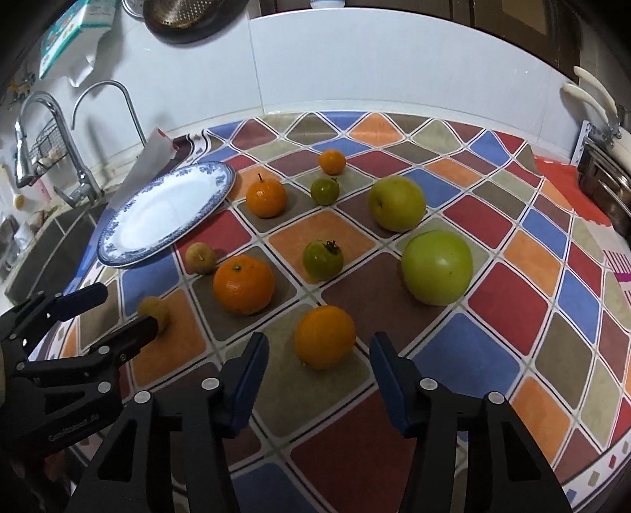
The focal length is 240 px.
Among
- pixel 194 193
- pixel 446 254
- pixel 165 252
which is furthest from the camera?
pixel 194 193

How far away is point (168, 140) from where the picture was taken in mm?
376

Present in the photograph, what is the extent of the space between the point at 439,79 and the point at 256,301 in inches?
17.98

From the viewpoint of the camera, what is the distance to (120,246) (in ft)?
0.751

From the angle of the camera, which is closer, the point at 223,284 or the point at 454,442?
the point at 454,442

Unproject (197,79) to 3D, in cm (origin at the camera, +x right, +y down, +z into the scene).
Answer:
(-23.2, -36.7, 31.2)

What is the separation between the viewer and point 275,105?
1.204 ft

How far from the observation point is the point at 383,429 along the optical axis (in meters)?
0.110

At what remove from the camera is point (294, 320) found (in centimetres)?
16.0

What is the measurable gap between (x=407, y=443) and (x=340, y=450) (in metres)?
0.037

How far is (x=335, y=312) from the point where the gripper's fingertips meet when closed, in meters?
0.016

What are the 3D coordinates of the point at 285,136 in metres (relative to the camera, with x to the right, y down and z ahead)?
(-0.059, -0.239, 0.381)

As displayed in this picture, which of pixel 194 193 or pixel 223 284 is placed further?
pixel 194 193

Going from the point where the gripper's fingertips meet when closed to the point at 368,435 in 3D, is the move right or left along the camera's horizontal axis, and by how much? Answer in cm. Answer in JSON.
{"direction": "right", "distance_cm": 2.6}

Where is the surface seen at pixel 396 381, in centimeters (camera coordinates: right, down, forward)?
(2.8, 3.9, 7.7)

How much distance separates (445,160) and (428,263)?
267 millimetres

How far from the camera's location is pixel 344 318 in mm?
130

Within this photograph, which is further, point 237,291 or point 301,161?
point 301,161

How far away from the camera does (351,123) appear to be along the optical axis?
354 millimetres

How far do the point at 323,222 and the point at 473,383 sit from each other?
180mm

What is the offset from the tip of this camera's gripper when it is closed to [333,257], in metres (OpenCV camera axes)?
(0.008, -0.046, 0.035)

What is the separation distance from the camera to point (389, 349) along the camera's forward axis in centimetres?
9.5

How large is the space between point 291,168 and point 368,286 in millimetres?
207

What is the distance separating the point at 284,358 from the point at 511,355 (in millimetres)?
158

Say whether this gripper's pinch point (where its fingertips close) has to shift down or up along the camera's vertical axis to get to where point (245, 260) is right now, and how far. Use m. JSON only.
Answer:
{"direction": "up", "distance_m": 0.044}

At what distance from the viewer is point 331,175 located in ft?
0.914

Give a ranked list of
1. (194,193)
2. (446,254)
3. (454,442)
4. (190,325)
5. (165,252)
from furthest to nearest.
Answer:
(194,193) → (165,252) → (190,325) → (446,254) → (454,442)
